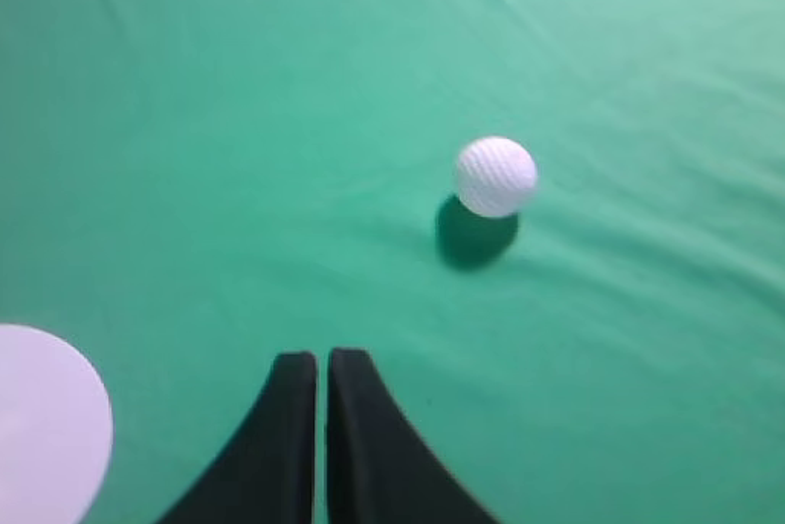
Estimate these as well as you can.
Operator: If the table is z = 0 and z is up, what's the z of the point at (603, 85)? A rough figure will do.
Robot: approx. 0 centimeters
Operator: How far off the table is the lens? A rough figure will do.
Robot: approx. 33 centimeters
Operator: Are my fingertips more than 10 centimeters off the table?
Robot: yes
